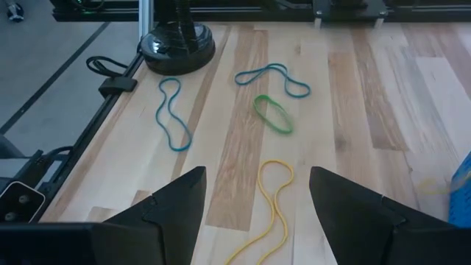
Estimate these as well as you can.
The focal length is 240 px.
the blue basket at 457,199 sideways correction ... right 190 millimetres
the blue basket at 457,199 distance from viewpoint ... 215 millimetres
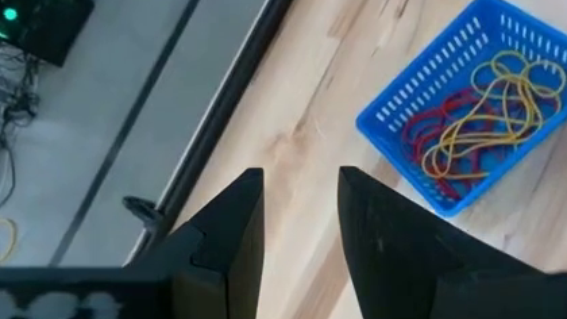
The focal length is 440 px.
the blue basket at 492,27 sideways correction ... right 184 millimetres
the blue basket at 492,27 distance from viewpoint ... 373 millimetres
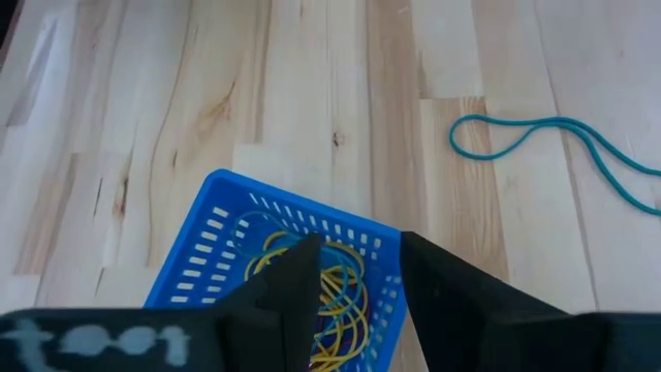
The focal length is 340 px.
the blue basket at 202,269 sideways correction ... left 82 millimetres
the blue basket at 202,269 distance from viewpoint ... 183 millimetres
